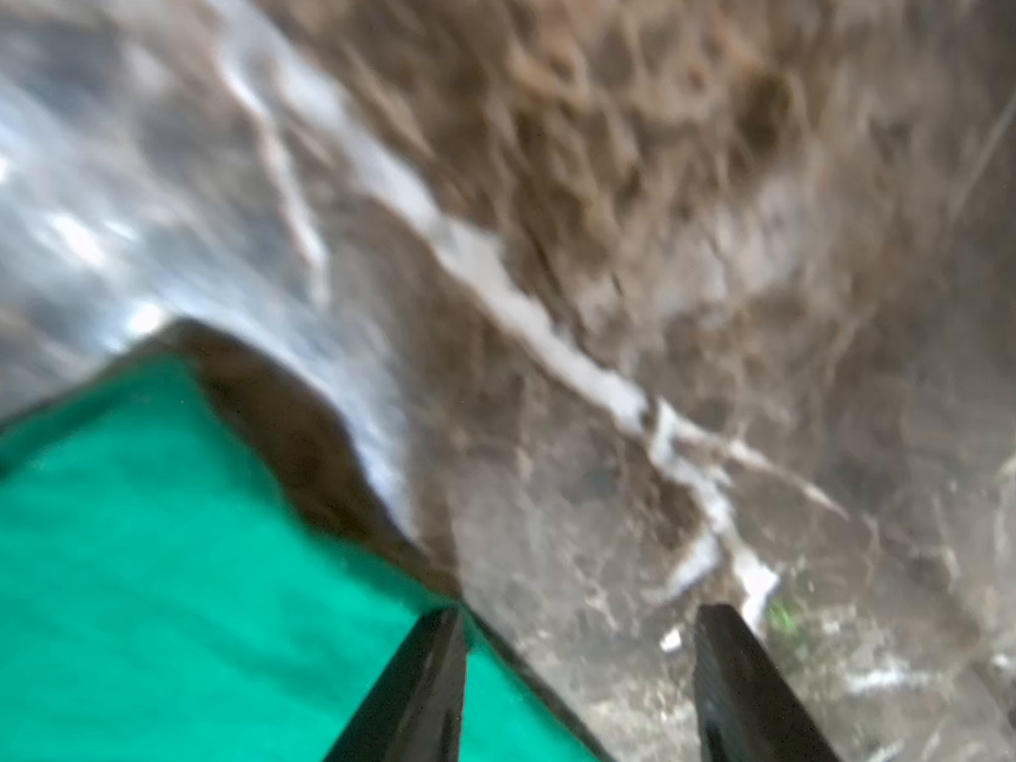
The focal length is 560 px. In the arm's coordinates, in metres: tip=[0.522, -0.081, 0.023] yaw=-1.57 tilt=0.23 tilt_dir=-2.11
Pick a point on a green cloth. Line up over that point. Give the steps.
Green cloth: at (31, 688)
Where the gripper would land: (571, 602)
Gap right in the image: about -0.086 m
Gap up in the image: about 0.001 m
Image right, in the arm's axes = (cos(yaw), sin(yaw)) = (cos(-1.57), sin(-1.57)) = (0.001, -1.000)
Image up, in the arm's axes = (-sin(yaw), cos(yaw)) = (1.000, 0.001)
Move = gap right * image right + gap up * image up = -0.086 * (0.001, -1.000) + 0.001 * (1.000, 0.001) = (0.001, 0.086) m
Goal = tip + move = (0.522, -0.081) + (0.001, 0.086) = (0.523, 0.005) m
Distance to move = sqrt(0.001^2 + 0.086^2) = 0.086 m
Already lined up (within 0.02 m)? 0.086 >= 0.02, so no
